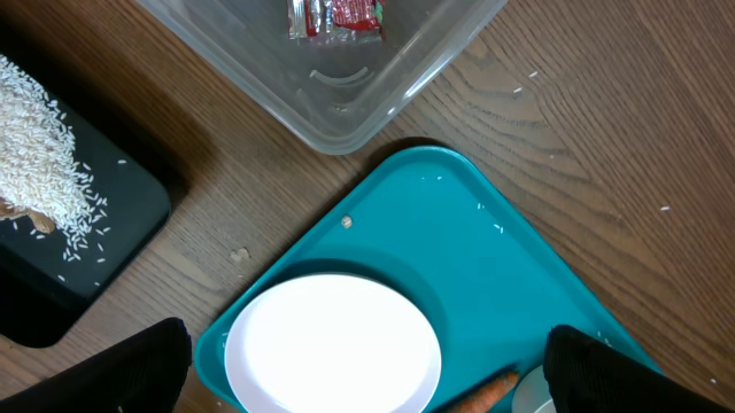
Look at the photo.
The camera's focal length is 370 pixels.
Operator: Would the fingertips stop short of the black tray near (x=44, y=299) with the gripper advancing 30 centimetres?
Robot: No
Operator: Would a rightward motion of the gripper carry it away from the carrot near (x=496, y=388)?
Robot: No
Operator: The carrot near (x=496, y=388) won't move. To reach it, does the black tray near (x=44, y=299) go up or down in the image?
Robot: Down
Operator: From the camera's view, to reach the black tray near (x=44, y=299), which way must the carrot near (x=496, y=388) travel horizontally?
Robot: Left
